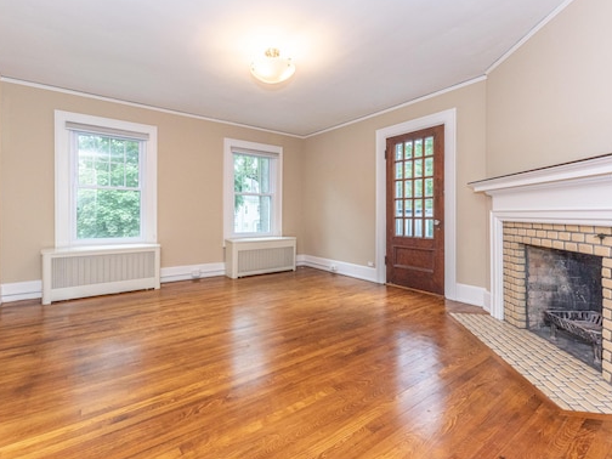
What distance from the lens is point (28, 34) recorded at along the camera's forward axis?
247 centimetres

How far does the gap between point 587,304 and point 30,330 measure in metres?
4.73

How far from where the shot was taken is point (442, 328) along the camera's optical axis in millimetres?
2990

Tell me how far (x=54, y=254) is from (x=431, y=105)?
4.79 metres

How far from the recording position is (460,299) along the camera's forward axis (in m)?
3.87

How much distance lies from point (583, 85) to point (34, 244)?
17.6 ft

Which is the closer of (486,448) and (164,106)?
(486,448)

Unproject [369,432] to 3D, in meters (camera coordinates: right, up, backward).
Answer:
(0.29, -0.96, -1.54)

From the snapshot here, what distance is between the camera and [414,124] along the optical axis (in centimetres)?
427

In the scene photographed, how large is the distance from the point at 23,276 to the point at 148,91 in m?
2.63

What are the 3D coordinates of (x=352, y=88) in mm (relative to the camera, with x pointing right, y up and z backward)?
(534, 1687, -3820)

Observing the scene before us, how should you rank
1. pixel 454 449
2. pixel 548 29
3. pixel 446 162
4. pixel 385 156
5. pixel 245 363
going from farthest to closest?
pixel 385 156, pixel 446 162, pixel 548 29, pixel 245 363, pixel 454 449

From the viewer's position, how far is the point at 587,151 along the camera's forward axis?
7.81 feet

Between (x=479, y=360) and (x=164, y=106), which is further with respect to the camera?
(x=164, y=106)

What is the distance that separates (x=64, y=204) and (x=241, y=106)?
8.52 ft

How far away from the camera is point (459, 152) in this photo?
385cm

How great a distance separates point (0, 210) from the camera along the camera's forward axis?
3214mm

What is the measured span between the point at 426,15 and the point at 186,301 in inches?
140

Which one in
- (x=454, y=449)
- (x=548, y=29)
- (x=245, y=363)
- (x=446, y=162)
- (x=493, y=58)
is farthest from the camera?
(x=446, y=162)

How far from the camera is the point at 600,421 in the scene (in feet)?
5.63

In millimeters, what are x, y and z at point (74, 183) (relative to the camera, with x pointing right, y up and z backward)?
(-2951, 582, -3757)

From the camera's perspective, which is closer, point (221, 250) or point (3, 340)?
point (3, 340)

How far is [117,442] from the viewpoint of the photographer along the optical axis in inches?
53.2
